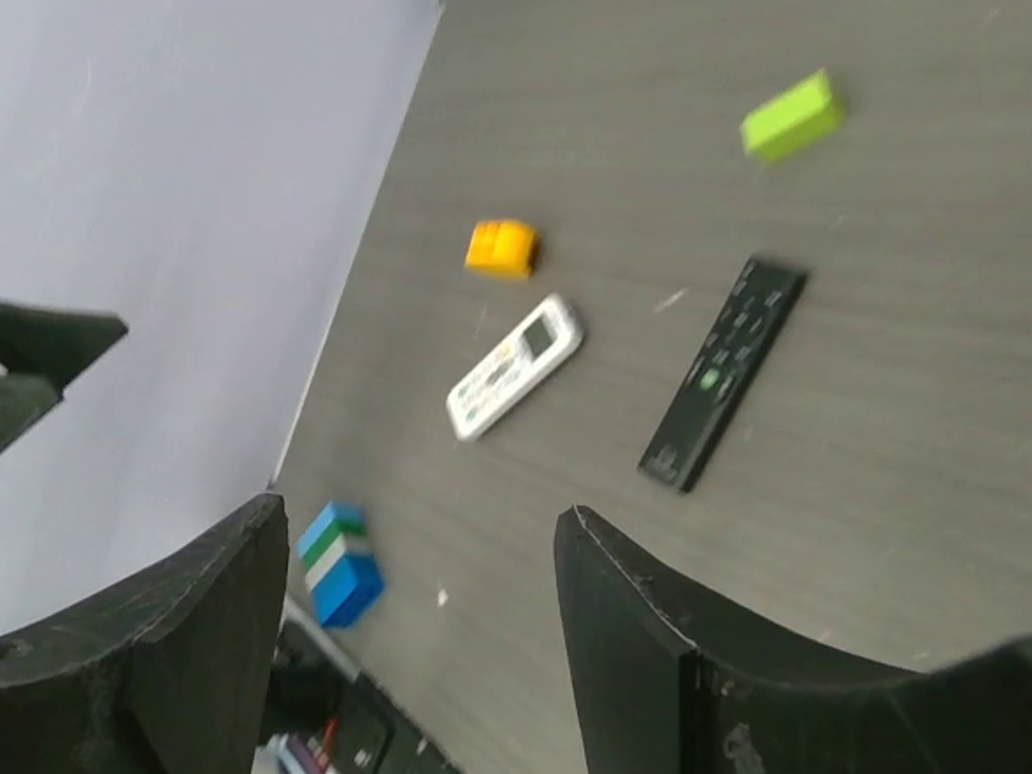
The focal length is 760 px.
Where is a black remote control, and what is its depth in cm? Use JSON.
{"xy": [769, 285], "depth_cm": 45.6}
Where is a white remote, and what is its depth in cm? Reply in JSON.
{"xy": [537, 346], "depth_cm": 57.9}
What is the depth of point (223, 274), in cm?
85.0
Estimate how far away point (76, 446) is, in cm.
81.8
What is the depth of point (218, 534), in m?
0.117
